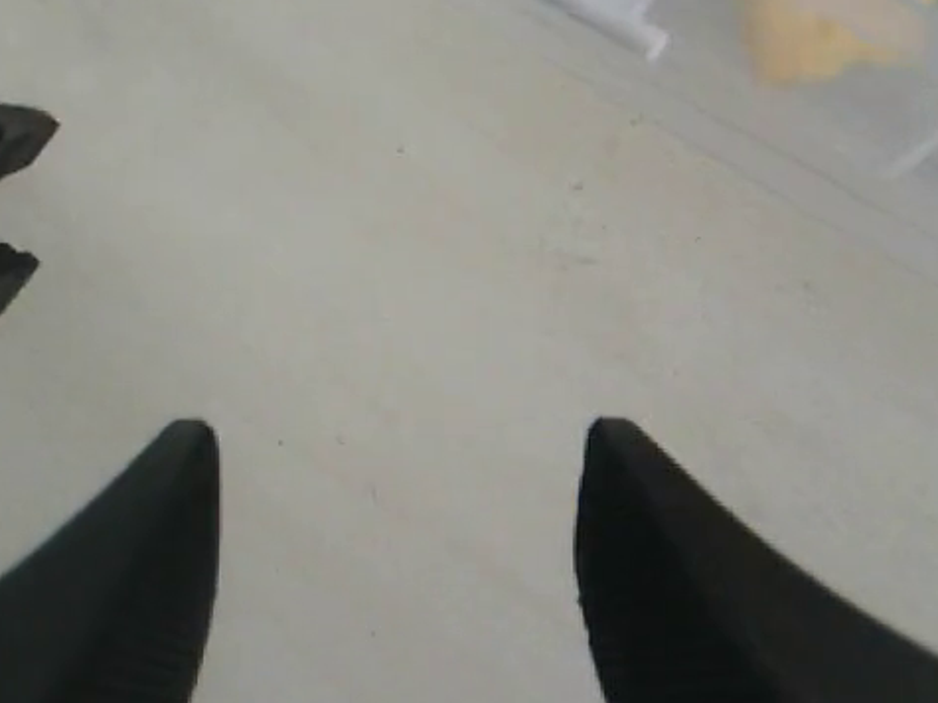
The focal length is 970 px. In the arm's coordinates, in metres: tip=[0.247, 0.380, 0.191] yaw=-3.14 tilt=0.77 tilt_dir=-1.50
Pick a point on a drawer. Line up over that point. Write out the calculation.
Drawer: at (808, 131)
Spot straight below the gripper: (432, 589)
Error right in the image ≈ 0.142 m
Error up in the image ≈ 0.167 m
Image right, in the arm's axes = (cos(yaw), sin(yaw)) = (cos(-3.14), sin(-3.14)) = (-1.000, -0.002)
Image up, in the arm's axes = (-sin(yaw), cos(yaw)) = (0.002, -1.000)
Move = error right * image right + error up * image up = 0.142 * (-1.000, -0.002) + 0.167 * (0.002, -1.000) = (-0.142, -0.167) m
Target = tip + move = (0.247, 0.380) + (-0.142, -0.167) = (0.105, 0.213) m
Length of the move = sqrt((-0.142)^2 + (-0.167)^2) = 0.219 m
Lined up before moving (within 0.02 m)? 0.219 >= 0.02, so no
